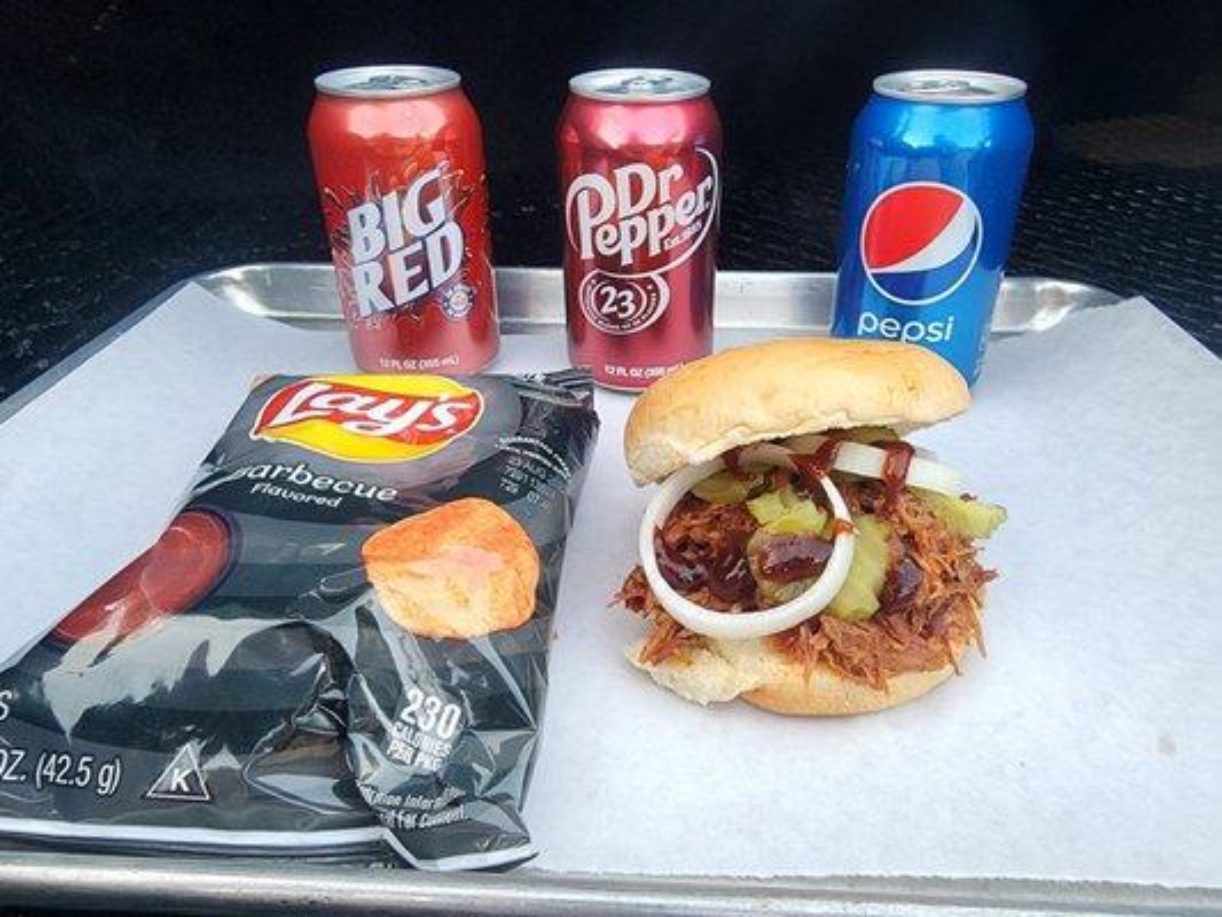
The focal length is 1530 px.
Query: I'd like the distance from the camera to the pulled pork.
Result: 0.476 m.
Query: Find out if the red soda can at (638, 221) is farther than 0.4 m from the camera
Result: Yes.
Query: Seen from the camera, which is farther off, the blue pepsi can at (931, 209) or the sliced onion ring at (741, 620)?
Result: The blue pepsi can.
